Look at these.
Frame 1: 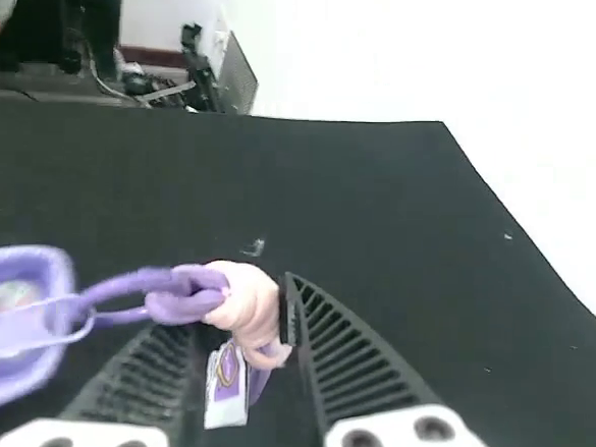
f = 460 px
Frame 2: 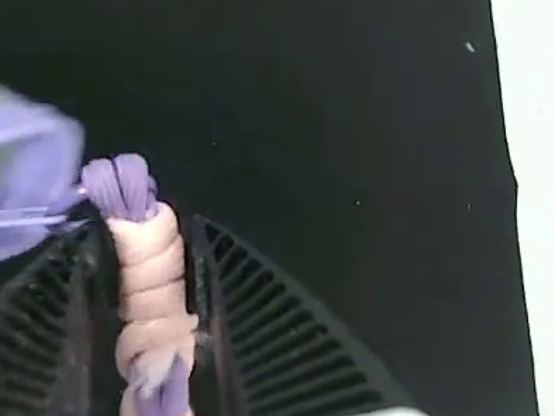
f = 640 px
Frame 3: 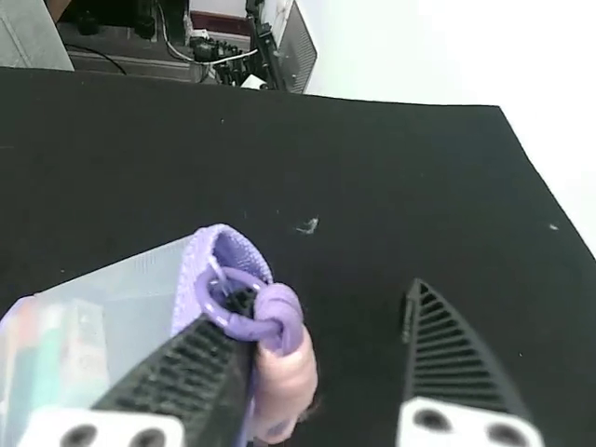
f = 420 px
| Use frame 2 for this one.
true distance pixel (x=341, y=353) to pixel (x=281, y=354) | 1 centimetre |
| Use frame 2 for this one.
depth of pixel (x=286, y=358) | 10 centimetres |
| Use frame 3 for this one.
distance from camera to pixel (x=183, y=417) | 8 centimetres |
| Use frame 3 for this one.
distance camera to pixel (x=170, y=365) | 9 centimetres |
